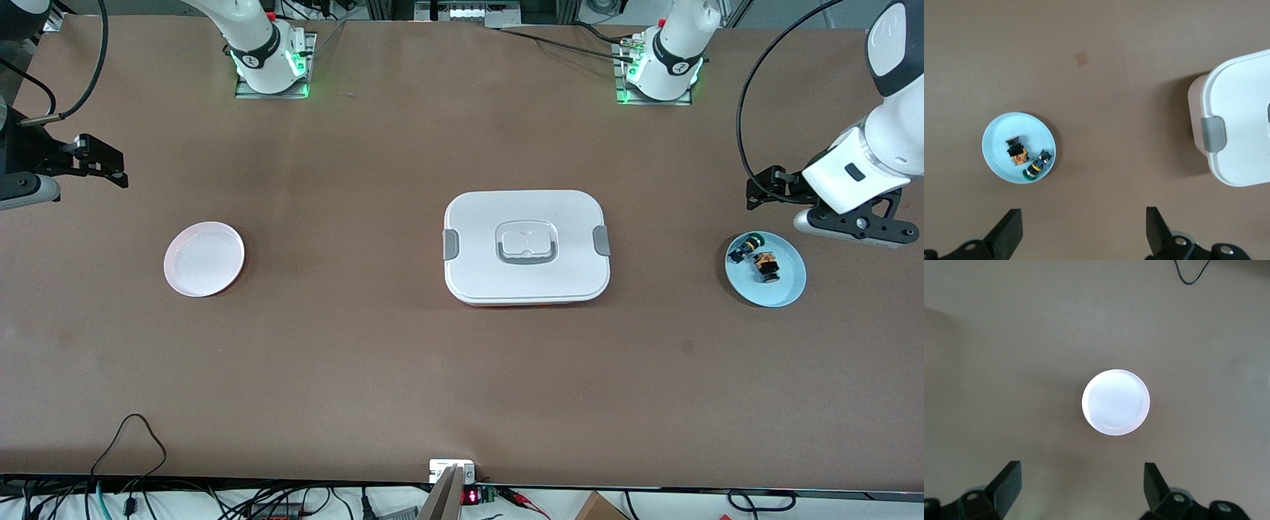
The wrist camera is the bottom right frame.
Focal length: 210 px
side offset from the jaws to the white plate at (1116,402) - 65 millimetres right
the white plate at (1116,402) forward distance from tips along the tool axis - 422 millimetres
